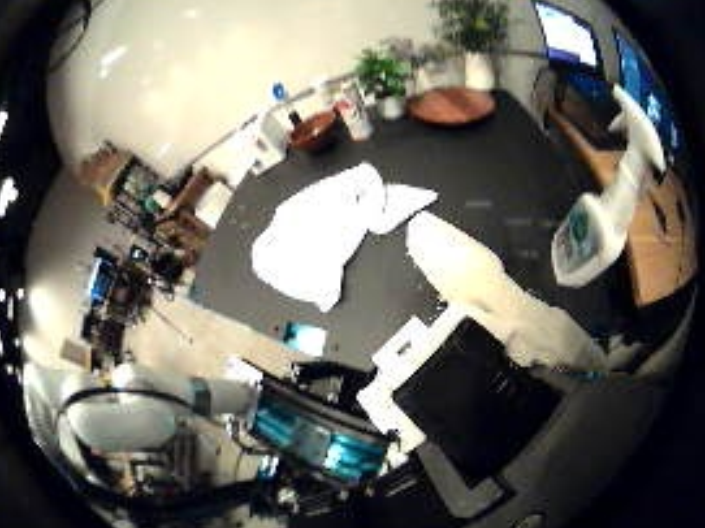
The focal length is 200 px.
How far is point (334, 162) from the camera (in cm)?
58.9
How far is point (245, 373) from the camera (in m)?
0.425
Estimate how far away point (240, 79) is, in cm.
70.6
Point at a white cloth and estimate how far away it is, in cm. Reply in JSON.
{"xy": [316, 230], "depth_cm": 44.9}
